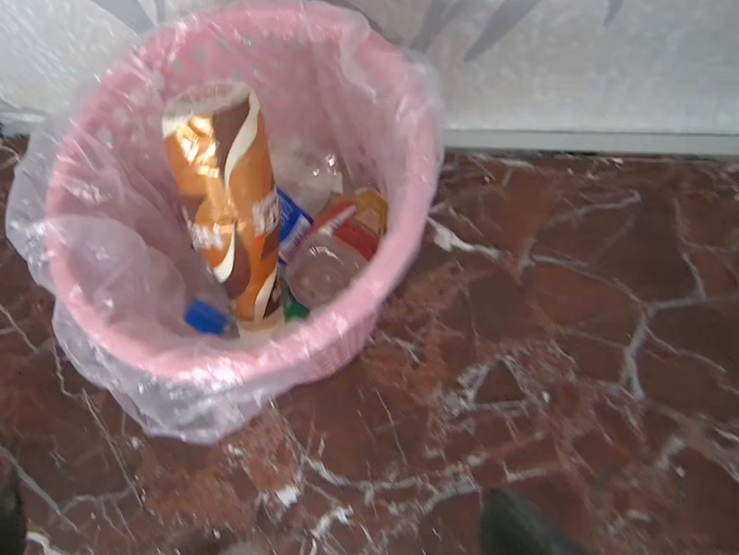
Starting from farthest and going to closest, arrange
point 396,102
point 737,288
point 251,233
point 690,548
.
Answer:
point 737,288 → point 690,548 → point 396,102 → point 251,233

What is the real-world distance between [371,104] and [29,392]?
0.505m

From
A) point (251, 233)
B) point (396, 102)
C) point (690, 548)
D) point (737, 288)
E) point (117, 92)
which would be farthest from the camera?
point (737, 288)

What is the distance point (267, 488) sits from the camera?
1.574 ft

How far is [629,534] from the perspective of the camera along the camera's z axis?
18.48 inches

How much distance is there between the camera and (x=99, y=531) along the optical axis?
0.467 m

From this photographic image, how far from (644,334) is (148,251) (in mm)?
446

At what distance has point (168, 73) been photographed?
352 mm

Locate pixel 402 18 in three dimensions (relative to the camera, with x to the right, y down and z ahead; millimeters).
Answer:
(29, -235, 473)

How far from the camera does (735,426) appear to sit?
0.495 metres

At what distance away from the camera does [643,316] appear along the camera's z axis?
52.5 centimetres

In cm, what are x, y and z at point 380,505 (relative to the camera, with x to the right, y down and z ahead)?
(0.4, 19.2, 47.5)

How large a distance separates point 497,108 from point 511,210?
0.366 ft

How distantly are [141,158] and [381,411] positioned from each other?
0.318 meters

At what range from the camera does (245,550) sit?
0.423m

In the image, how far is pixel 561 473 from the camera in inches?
19.03

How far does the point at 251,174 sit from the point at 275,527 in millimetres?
345

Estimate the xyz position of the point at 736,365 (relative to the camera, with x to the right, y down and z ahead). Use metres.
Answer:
(0.296, 0.065, 0.510)

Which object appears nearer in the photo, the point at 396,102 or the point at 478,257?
the point at 396,102

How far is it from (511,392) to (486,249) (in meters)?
0.134

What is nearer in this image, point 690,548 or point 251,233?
point 251,233

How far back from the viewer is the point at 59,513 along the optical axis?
0.471 metres

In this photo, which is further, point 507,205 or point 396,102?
point 507,205
